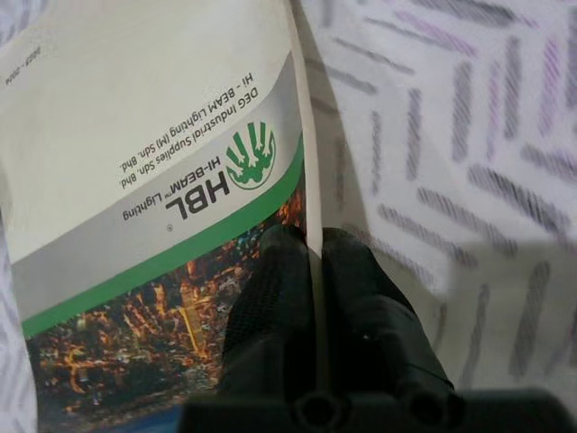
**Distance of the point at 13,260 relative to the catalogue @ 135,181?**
9.6 cm.

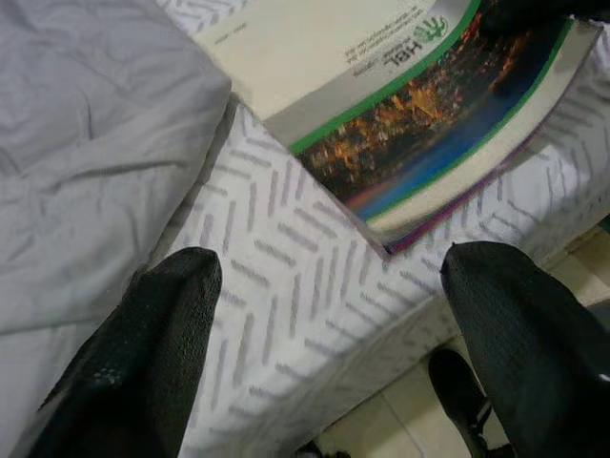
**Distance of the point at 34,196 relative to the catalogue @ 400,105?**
24.7 cm.

